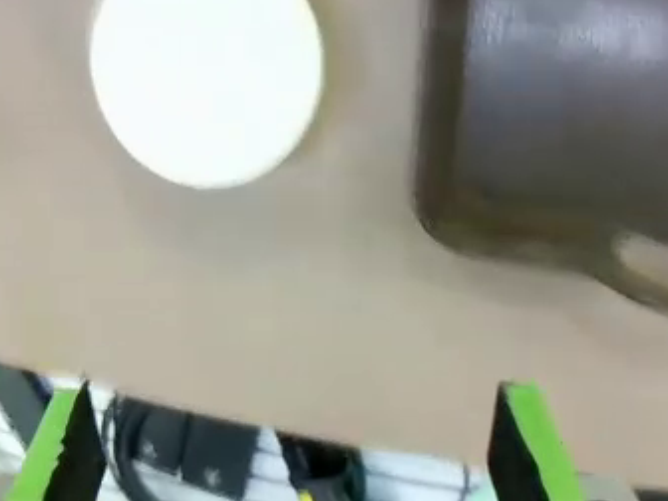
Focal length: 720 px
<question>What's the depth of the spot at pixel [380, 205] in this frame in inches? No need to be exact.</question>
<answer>14 inches</answer>
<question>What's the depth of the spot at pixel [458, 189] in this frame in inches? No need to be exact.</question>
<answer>14 inches</answer>
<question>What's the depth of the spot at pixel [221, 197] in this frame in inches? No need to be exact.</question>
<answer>15 inches</answer>
